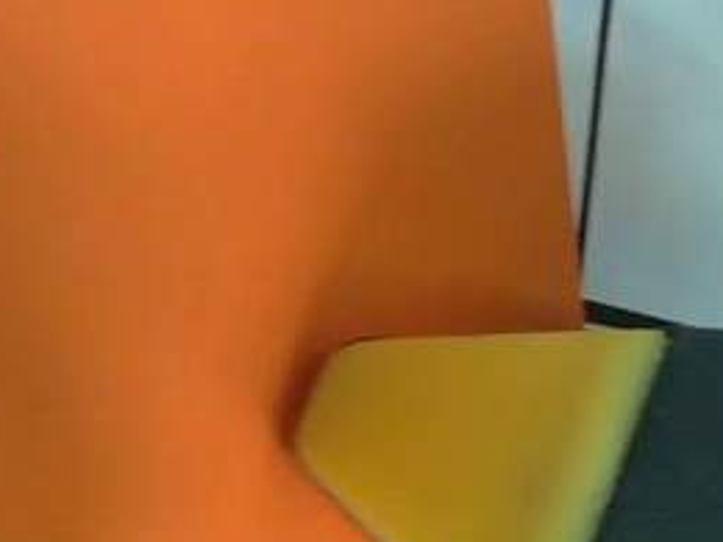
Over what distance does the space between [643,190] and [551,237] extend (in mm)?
37

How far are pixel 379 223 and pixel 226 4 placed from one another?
3.6cm

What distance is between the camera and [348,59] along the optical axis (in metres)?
0.139

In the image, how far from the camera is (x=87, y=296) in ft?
0.359

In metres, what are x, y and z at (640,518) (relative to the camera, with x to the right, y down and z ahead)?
(0.027, 0.024, 0.106)

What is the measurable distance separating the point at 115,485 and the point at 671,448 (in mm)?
56

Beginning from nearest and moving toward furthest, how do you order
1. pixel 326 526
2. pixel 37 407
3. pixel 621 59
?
1. pixel 37 407
2. pixel 326 526
3. pixel 621 59

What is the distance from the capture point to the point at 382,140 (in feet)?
0.475

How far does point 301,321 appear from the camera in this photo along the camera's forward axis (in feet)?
0.439

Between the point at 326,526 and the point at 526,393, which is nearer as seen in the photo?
the point at 526,393

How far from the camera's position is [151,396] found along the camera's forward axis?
11.6 centimetres

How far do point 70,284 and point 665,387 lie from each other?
0.195ft

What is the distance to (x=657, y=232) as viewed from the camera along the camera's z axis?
0.214 m

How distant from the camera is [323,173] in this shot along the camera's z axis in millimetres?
136

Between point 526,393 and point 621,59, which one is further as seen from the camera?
point 621,59

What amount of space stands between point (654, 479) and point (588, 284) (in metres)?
0.088

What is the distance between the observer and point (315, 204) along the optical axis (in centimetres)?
13.5

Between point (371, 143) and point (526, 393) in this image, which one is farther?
point (371, 143)

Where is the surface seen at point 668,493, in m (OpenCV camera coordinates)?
(0.030, 0.022, 0.107)

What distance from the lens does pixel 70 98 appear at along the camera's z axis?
0.352 ft

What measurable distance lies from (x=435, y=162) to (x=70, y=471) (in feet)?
0.229

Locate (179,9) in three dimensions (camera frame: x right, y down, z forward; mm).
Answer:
(-19, -28, 118)

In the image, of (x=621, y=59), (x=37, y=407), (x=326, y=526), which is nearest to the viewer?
(x=37, y=407)
